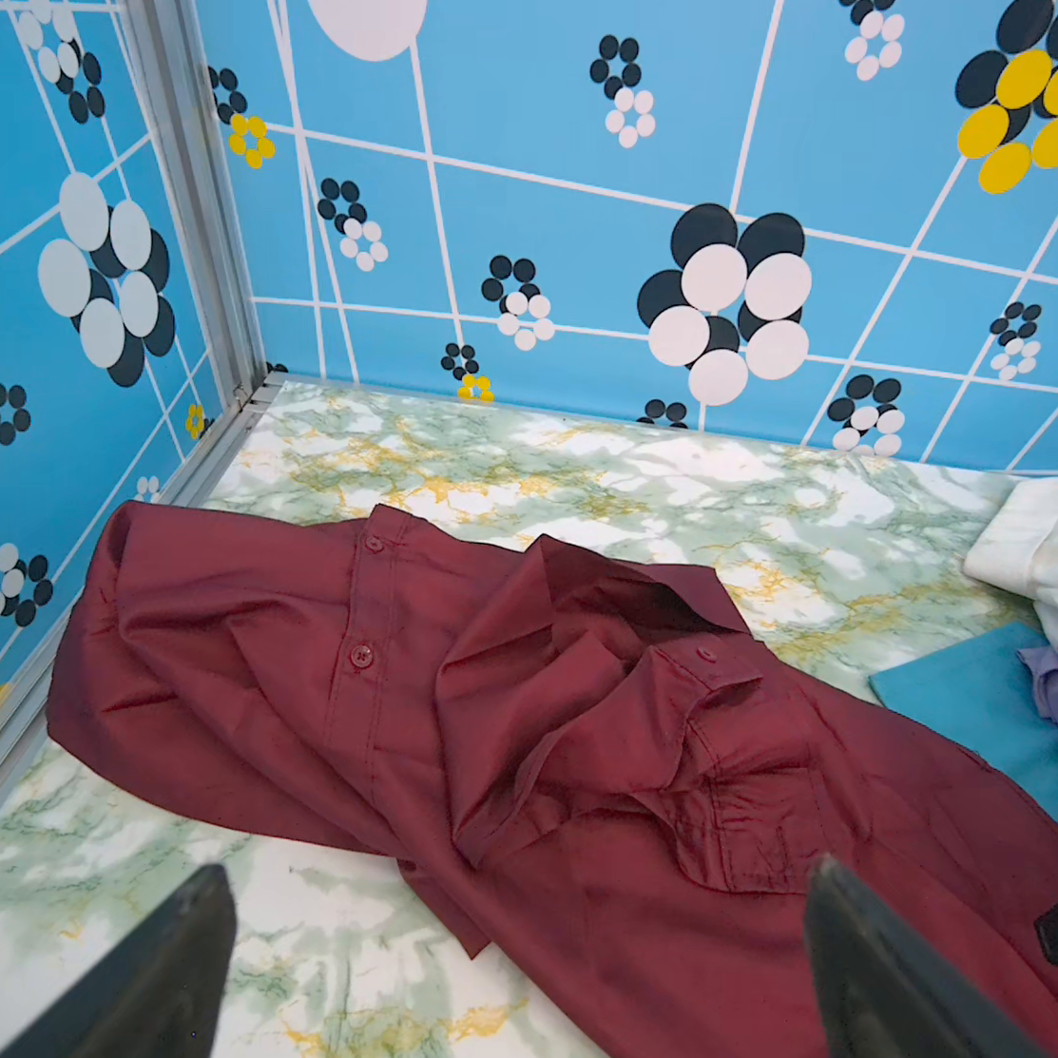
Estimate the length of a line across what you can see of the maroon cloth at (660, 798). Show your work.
Real size ≈ 21.2 cm
Edge pixels: (545, 991), (755, 641)
Size in pixels = √((755 - 545)² + (991 - 641)²) = 408 px
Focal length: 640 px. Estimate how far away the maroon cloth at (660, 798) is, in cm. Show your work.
Depth = focal length × real size / size in pixels = 640 × 21.2 / 408 = 33.3 cm
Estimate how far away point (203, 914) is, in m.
0.09
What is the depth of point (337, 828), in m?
0.34
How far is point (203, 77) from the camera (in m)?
0.51
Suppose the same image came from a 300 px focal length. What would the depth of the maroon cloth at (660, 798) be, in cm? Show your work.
Depth = focal length × real size / size in pixels = 300 × 21.2 / 408 = 15.6 cm
